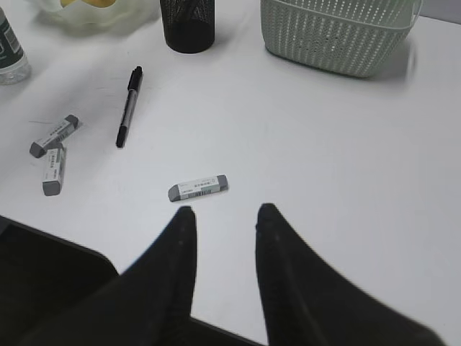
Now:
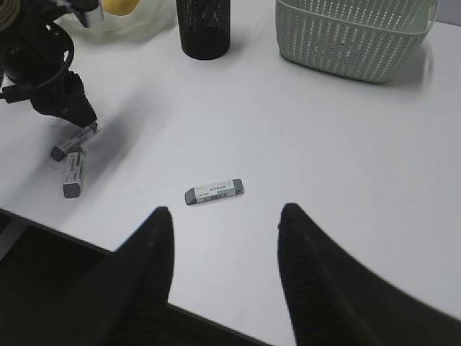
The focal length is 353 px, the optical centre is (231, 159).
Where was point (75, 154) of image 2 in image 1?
[55, 151]
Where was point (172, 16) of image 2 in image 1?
[156, 8]
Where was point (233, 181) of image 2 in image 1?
[218, 177]
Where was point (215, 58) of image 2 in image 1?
[199, 51]
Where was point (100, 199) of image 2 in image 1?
[81, 196]
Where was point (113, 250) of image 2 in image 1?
[95, 249]
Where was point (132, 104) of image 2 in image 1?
[114, 98]
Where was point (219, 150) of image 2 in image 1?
[203, 146]
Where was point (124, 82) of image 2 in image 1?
[106, 76]
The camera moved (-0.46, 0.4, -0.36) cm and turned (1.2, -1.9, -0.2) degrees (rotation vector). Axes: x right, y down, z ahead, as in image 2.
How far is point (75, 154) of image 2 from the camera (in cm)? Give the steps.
Match in image 1: (55, 151)
Lens distortion: small
Corrected for the turn = (55, 151) rotated by (-1.2, 1.9, 0.2) degrees = (69, 158)
Parallax in x = 69 - 75 = -6 px, too small to triangulate
Depth ≈ 40.4 cm
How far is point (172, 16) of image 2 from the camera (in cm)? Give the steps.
Match in image 1: (156, 8)
Lens distortion: small
Corrected for the turn = (156, 8) rotated by (-1.2, 1.9, 0.2) degrees = (169, 17)
Parallax in x = 169 - 172 = -3 px, too small to triangulate
Depth ≈ 57.3 cm
